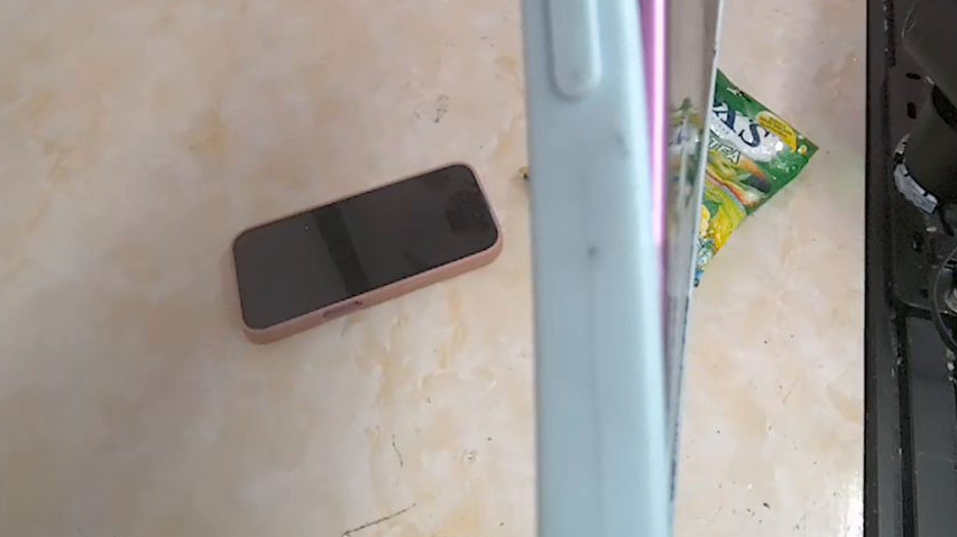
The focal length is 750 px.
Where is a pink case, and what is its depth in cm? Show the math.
Position in the image: (364, 248)
Edge pixels: (238, 292), (491, 207)
Apparent size = sqrt((491 - 238)^2 + (292 - 207)^2) = 267 px
Actual size ≈ 14.8 cm
Depth = focal length * actual size / apparent size = 750 * 14.8 / 267 = 41.6 cm
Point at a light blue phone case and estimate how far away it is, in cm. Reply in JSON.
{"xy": [586, 253], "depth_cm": 6.1}
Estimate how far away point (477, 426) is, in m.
0.383
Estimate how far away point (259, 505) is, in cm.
35.7
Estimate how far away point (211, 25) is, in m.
0.579
